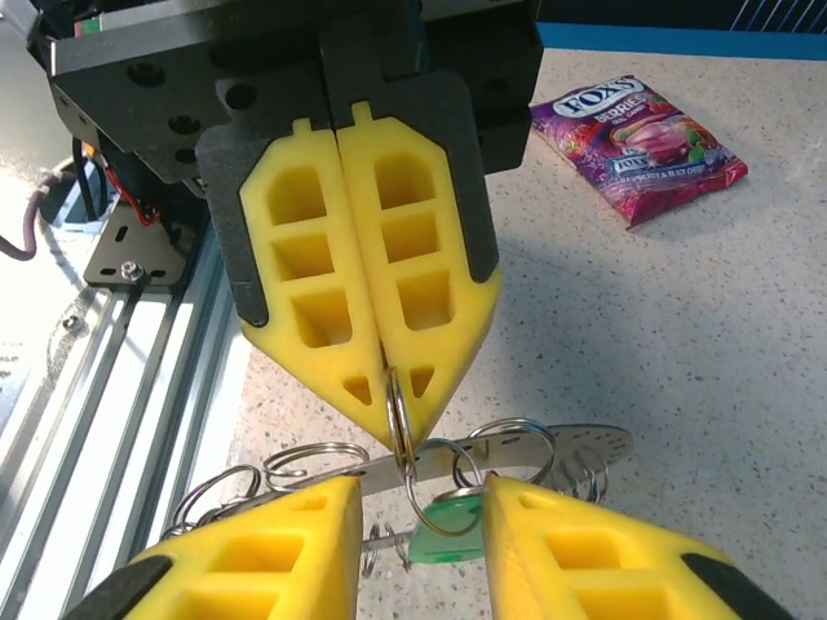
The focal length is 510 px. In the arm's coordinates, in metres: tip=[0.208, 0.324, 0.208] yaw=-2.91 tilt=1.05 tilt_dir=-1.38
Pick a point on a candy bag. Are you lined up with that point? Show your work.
Candy bag: pixel (636, 147)
Where the gripper would land if lowered vertically: (397, 599)
Offset right in the image ≈ 0.189 m
Offset up in the image ≈ 0.319 m
Image right, in the arm's axes = (cos(yaw), sin(yaw)) = (cos(-2.91), sin(-2.91)) = (-0.973, -0.230)
Image up, in the arm's axes = (-sin(yaw), cos(yaw)) = (0.230, -0.973)
Move = offset right * image right + offset up * image up = 0.189 * (-0.973, -0.230) + 0.319 * (0.230, -0.973) = (-0.111, -0.354) m
New position = tip + move = (0.208, 0.324) + (-0.111, -0.354) = (0.097, -0.030) m
Distance to move = sqrt((-0.111)^2 + (-0.354)^2) = 0.371 m
Lined up (within 0.02 m)? 0.371 >= 0.02, so no
